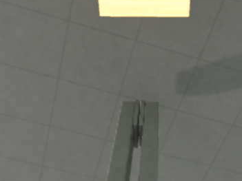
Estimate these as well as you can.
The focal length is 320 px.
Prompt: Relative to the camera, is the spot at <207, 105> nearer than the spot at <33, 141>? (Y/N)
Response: Y

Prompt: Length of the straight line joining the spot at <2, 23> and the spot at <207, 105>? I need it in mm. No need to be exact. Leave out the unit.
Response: 113

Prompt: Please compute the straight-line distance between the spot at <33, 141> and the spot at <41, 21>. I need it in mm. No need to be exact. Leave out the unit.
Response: 77

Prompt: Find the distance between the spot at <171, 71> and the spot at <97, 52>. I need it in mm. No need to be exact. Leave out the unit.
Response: 39

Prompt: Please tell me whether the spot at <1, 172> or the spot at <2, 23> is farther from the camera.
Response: spot at <1, 172>

